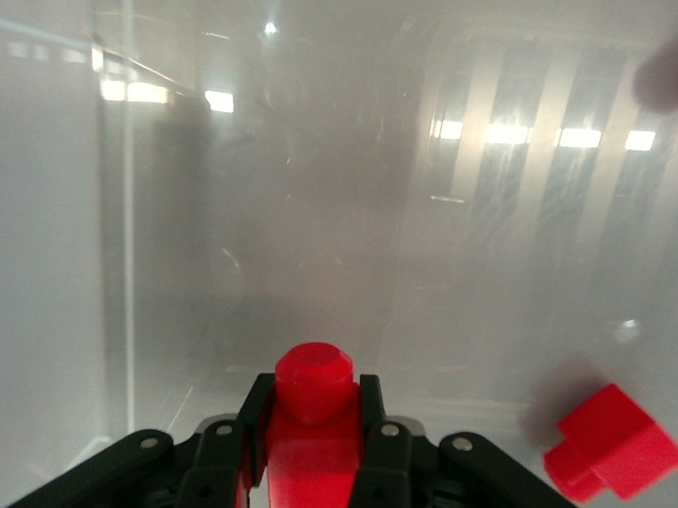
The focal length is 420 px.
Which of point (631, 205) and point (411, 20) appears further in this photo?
point (631, 205)

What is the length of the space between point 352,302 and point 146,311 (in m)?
0.100

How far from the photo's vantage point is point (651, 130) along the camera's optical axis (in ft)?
0.592

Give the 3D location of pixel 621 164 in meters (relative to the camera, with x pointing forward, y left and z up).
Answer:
(0.184, -0.128, 0.040)

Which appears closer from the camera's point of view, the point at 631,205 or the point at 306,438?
the point at 306,438

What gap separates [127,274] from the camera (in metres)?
0.195

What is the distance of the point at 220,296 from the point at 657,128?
212 mm

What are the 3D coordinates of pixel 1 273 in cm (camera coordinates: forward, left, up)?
(19.4, 15.8, -0.9)

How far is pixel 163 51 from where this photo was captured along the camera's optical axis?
16.8 centimetres

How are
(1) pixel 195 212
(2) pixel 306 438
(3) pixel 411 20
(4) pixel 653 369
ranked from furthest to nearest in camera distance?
(4) pixel 653 369
(1) pixel 195 212
(3) pixel 411 20
(2) pixel 306 438

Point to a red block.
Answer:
[315,375]

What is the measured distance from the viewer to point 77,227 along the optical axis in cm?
18.9

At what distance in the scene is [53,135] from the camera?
17.7 centimetres

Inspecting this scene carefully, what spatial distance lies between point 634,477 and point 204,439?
0.201m

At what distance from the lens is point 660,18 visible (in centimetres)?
16.8

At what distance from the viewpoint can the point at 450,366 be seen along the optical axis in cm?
21.2

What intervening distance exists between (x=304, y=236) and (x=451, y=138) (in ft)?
0.255

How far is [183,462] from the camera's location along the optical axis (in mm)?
110
